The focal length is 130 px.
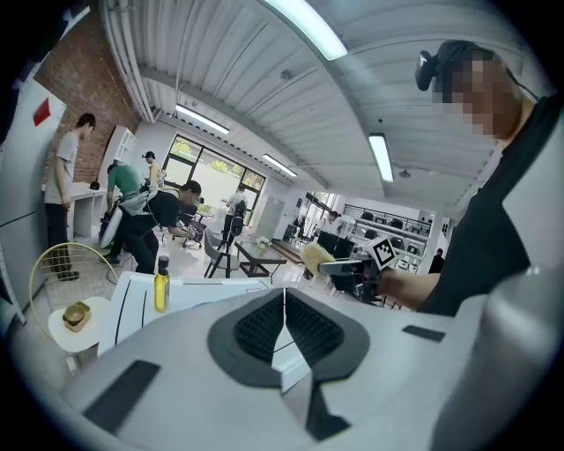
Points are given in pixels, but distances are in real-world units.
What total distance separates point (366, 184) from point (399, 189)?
2.947 feet

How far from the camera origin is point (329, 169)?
333.1cm

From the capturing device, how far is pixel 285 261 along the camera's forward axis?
1900mm

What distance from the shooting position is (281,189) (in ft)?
16.285

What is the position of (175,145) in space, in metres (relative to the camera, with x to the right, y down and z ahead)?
(-3.197, -2.344, 2.963)

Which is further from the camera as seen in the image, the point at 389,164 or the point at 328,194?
the point at 328,194

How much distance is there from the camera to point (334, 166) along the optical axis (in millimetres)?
3054

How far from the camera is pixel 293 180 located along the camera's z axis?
4766 millimetres

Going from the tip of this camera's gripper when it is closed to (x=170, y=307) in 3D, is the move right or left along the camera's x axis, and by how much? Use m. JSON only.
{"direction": "left", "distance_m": 0.422}

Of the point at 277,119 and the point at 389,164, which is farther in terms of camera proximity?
the point at 277,119

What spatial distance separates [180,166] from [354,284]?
4846 millimetres

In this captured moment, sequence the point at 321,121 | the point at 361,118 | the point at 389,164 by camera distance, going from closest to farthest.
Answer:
1. the point at 361,118
2. the point at 389,164
3. the point at 321,121

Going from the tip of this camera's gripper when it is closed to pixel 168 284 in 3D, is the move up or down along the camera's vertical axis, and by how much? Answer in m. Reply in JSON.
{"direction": "down", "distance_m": 0.146}

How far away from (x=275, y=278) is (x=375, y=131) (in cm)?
311.5

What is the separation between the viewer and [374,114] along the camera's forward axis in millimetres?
1241

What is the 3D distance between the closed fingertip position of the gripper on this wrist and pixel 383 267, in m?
0.275

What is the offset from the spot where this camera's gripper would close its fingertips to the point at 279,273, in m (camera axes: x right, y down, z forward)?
(-0.089, 1.044, 2.746)

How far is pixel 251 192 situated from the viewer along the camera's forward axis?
482.4 centimetres

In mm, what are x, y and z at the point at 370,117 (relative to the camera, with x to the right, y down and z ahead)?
(1189, -1463, 1326)

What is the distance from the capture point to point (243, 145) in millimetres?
3603

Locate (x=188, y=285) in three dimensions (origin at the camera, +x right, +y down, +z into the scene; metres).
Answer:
(-0.443, 0.286, 0.508)

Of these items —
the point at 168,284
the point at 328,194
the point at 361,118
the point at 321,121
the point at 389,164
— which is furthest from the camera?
the point at 328,194

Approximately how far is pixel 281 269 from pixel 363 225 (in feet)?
7.763

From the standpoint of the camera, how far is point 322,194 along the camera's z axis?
14.816 feet

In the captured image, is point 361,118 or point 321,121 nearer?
point 361,118

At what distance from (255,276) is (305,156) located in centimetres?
296.0

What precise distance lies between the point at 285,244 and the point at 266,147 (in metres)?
3.352
